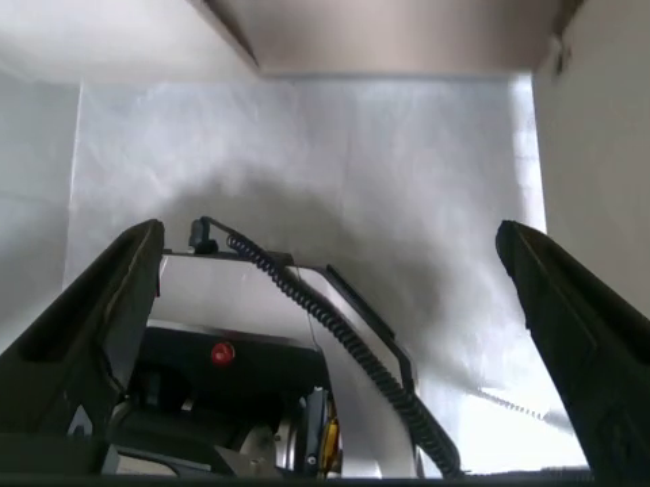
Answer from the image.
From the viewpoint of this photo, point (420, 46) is 53.5 centimeters away.
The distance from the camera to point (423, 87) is 74.2 centimeters.
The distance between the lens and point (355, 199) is 76.3 centimeters.
